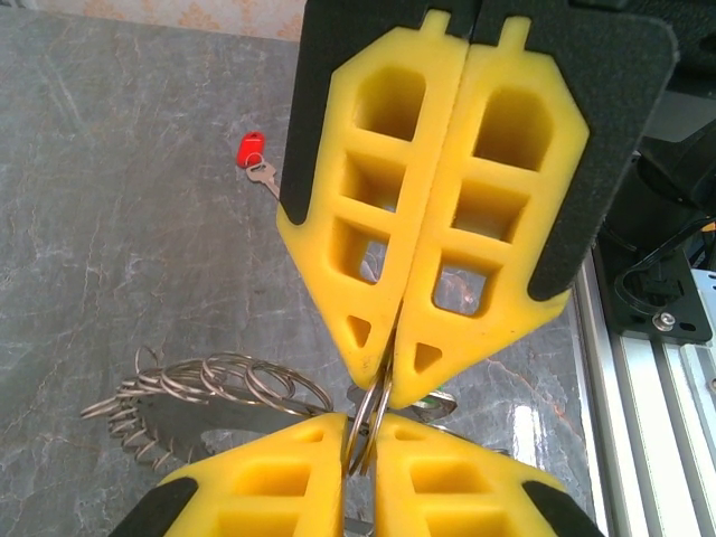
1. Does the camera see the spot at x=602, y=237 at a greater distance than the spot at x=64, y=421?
yes
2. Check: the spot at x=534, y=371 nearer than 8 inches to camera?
no
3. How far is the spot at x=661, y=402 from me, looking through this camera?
11.4 inches
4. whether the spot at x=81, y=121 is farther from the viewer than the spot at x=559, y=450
yes
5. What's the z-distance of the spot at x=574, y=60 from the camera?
2.4 inches
